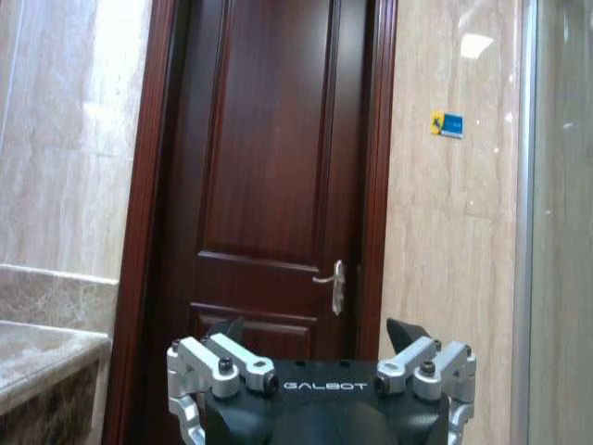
Say which is more distant from the camera: the dark wooden door at pixel column 270, row 185 or the point at column 141, row 225.
The dark wooden door at pixel column 270, row 185 is farther.
What's the camera depth reading for the point at column 209, row 108, in m? A rough figure will do.
Maybe 1.09 meters.
I'd like the distance from the camera to the point at column 68, row 195. Answer in m. A rough figure will do.
It's 0.96 meters away.
Now find how far the point at column 68, row 195 is from the dark wooden door at pixel column 270, row 185. Answer in m. A rough figure will do.
roughly 0.66 meters
Depth estimate for the point at column 205, row 64, please. Answer in m. A rough figure will do.
Around 1.09 meters.
